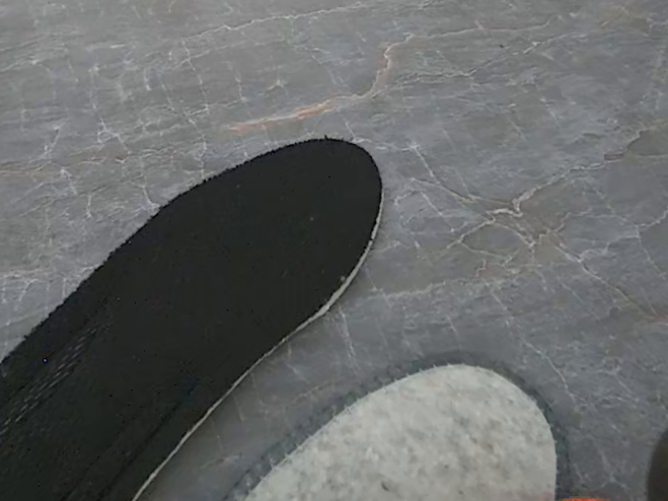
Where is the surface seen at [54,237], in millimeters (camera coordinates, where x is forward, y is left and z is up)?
(282, 116, 6)

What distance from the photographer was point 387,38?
377mm

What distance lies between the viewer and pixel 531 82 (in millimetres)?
352

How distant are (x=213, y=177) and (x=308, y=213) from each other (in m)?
0.045

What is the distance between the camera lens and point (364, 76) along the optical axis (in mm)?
354

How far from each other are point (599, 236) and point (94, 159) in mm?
220

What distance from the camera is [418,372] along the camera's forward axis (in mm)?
239

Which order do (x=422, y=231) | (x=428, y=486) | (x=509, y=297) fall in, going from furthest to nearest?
(x=422, y=231) > (x=509, y=297) > (x=428, y=486)

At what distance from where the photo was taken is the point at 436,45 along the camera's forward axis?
374 mm

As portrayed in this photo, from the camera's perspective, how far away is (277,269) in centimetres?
26.3

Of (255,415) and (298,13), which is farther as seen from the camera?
(298,13)

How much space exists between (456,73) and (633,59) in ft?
0.314

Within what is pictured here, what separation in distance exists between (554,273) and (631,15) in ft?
0.661

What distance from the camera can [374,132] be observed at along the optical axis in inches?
12.81

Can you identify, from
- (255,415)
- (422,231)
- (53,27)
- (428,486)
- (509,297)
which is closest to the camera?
(428,486)

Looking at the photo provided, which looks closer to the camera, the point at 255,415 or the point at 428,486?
the point at 428,486

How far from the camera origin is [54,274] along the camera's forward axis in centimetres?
27.2

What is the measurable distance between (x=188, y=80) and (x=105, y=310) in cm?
14.5

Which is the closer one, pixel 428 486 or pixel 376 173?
pixel 428 486

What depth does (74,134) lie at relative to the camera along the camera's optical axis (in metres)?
0.322

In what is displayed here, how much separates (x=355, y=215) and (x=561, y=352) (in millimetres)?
86

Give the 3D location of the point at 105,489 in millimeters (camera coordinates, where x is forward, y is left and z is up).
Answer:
(213, 66, -62)

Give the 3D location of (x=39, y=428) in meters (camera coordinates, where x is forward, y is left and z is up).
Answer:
(0.223, 0.092, -0.049)
